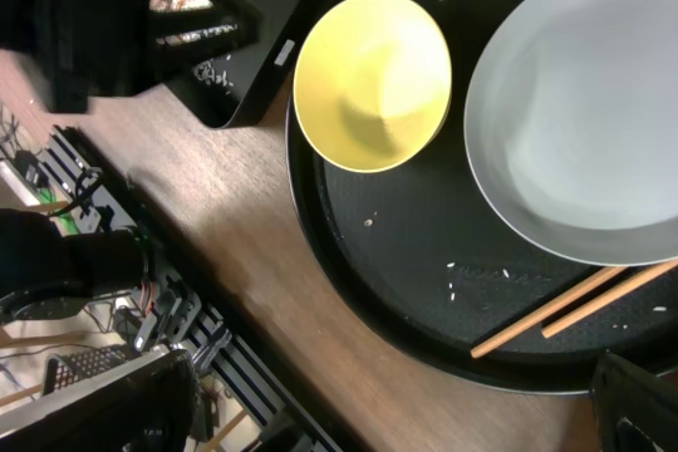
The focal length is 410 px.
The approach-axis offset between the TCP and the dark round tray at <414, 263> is 21.5cm.
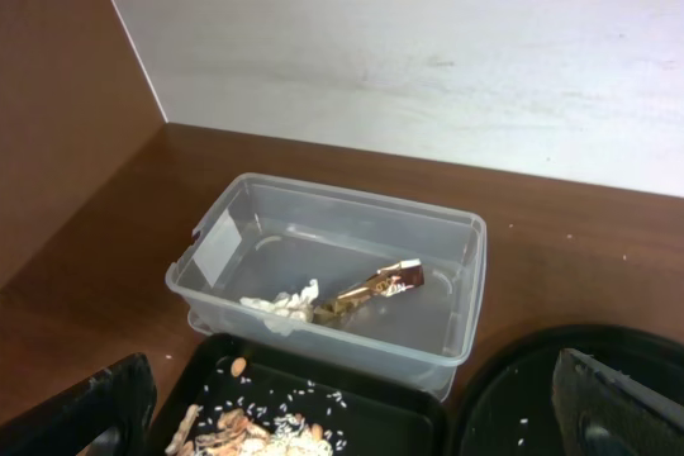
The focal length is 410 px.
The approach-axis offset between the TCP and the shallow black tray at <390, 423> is 21.6cm.
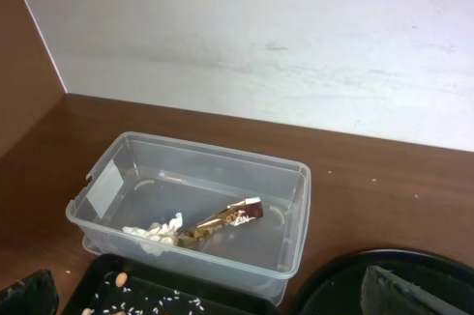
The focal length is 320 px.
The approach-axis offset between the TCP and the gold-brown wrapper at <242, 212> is 35.2cm.
